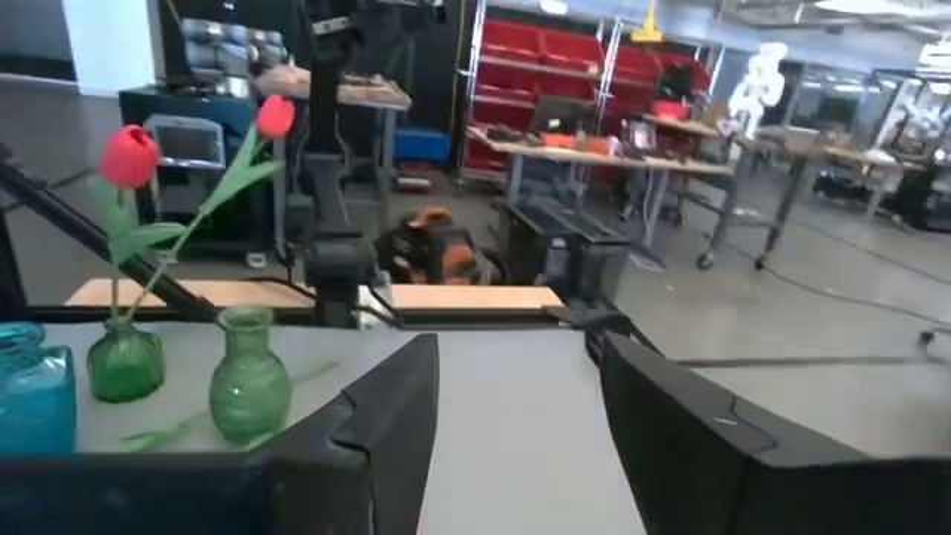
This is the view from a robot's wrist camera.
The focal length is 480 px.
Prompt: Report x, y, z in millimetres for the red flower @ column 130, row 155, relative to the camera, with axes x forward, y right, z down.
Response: (328, -240, -79)

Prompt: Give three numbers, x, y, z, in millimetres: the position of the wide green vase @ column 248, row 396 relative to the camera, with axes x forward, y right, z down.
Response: (445, -213, 117)

